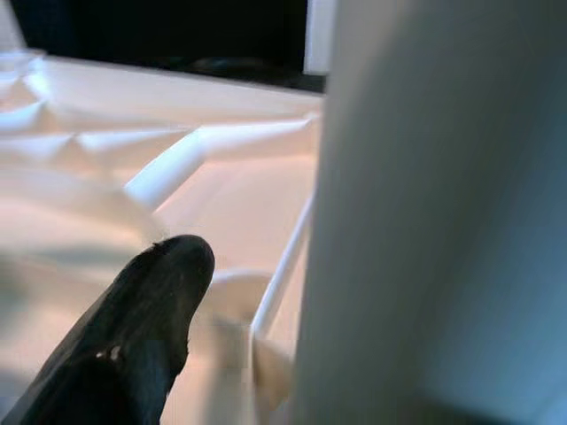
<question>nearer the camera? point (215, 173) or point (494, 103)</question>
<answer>point (494, 103)</answer>
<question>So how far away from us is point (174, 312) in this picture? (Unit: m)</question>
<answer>0.074</answer>
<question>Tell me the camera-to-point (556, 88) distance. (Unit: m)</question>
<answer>0.072</answer>
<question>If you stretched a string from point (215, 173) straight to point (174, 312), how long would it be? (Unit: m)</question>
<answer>0.204</answer>
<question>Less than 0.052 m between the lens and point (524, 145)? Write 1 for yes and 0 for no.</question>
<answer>0</answer>
